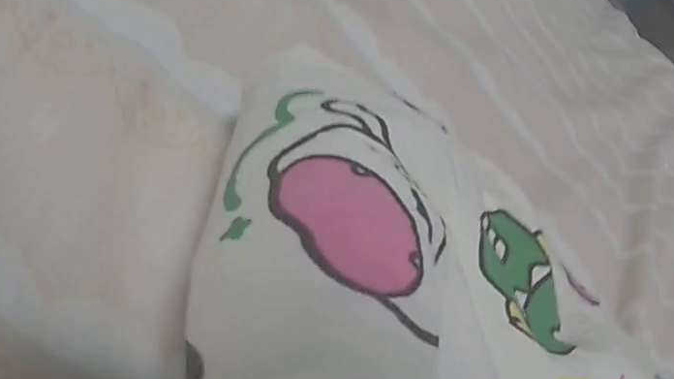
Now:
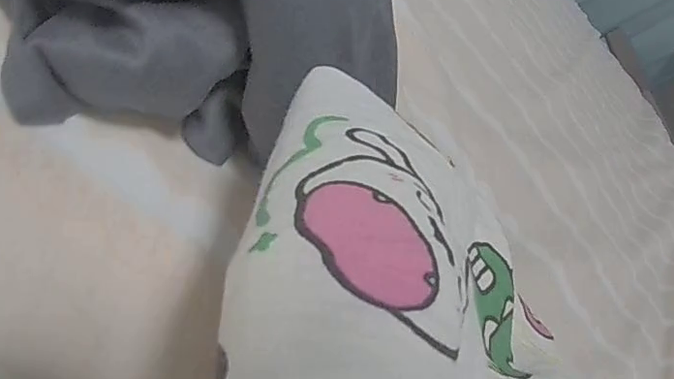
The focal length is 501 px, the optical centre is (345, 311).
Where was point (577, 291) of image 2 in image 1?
[416, 78]
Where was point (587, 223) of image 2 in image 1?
[466, 26]
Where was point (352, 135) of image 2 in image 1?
moved
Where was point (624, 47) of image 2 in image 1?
out of view
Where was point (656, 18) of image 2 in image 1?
out of view
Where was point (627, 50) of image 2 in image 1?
out of view
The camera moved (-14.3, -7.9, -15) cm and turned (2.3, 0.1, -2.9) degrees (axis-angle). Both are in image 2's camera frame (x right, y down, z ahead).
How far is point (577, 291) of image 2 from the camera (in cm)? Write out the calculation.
Same point in image 1: (416, 78)
Lens distortion: too large to triangulate
Depth ≈ 36.6 cm
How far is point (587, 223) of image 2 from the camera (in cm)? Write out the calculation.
Same point in image 1: (466, 26)
Lens distortion: too large to triangulate
Depth ≈ 43.9 cm
